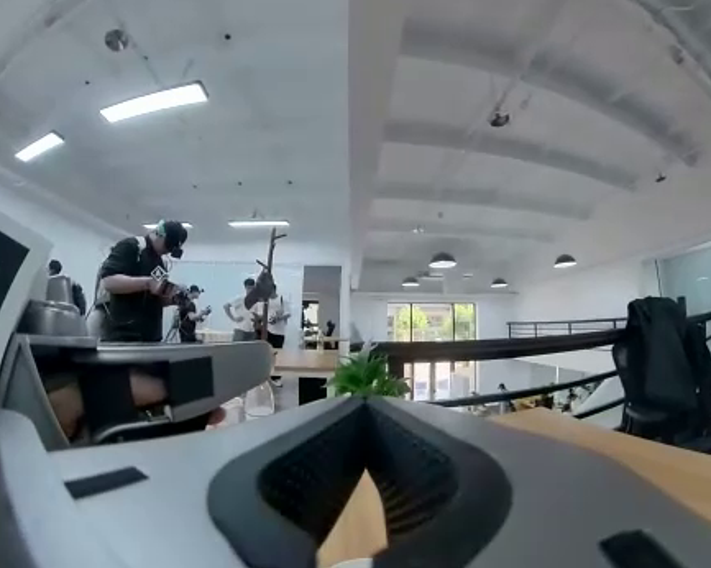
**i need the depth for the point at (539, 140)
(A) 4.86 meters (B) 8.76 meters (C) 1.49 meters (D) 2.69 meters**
D

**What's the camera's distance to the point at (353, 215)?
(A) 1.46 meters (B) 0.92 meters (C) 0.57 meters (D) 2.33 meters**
D

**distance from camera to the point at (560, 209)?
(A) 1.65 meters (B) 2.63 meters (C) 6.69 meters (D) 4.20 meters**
D

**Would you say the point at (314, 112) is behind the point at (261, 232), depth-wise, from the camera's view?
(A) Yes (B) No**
B

